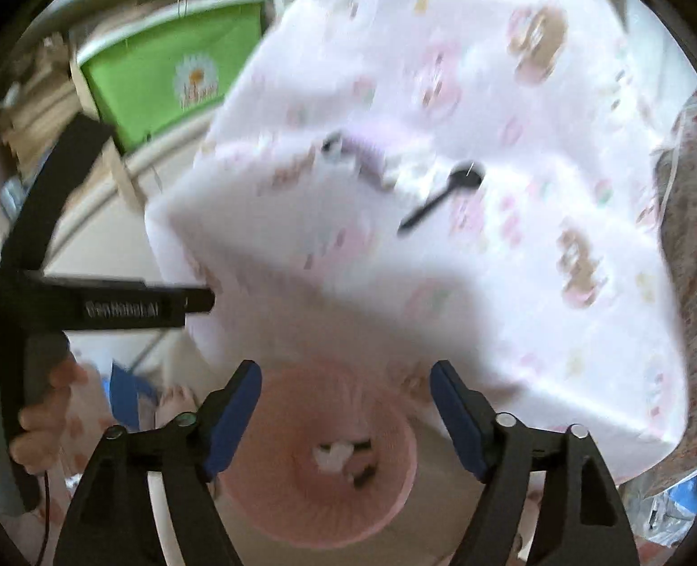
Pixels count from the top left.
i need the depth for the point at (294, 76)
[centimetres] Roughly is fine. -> approximately 23 cm
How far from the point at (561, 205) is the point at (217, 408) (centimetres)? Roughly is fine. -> approximately 30 cm
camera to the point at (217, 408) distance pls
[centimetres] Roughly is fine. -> approximately 8 cm
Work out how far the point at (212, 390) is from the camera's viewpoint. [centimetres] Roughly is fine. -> approximately 54 cm
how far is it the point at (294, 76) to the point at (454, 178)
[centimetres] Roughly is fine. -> approximately 19 cm
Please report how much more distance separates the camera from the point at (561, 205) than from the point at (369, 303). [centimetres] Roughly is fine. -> approximately 5 cm
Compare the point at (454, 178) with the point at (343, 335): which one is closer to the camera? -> the point at (343, 335)
